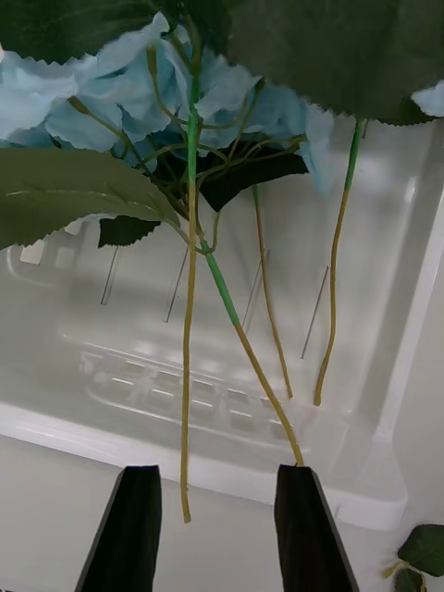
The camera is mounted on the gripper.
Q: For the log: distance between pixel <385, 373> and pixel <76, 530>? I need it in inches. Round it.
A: 11 inches
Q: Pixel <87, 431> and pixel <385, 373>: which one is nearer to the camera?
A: Pixel <87, 431>
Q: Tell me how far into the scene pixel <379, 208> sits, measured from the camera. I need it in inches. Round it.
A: 11 inches
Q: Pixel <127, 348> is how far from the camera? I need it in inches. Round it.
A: 11 inches
